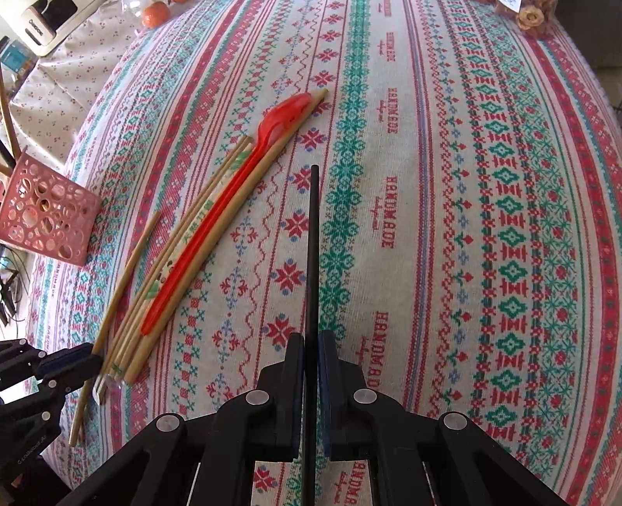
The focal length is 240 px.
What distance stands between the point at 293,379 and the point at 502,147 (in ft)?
0.569

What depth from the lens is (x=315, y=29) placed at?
0.651 ft

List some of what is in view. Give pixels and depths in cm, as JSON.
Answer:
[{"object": "black chopstick", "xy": [312, 249], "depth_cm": 14.0}]

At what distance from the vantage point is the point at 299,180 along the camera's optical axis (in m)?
0.167

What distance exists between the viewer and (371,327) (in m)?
0.138

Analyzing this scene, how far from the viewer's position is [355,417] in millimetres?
74

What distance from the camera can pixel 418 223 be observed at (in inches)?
5.65

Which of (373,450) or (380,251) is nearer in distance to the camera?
(373,450)

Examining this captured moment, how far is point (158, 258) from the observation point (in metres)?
0.174

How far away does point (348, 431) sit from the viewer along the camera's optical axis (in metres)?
0.069

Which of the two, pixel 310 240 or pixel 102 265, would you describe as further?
pixel 102 265

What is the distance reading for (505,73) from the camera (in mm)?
147

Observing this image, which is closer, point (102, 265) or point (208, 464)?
point (208, 464)

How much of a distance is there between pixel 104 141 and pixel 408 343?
349mm

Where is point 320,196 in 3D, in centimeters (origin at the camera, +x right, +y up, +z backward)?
(0.5, 3.7, -16.1)

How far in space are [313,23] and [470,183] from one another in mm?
209

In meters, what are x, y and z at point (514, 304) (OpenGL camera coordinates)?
(0.105, -0.022, -0.120)

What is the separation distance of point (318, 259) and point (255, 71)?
18.0cm
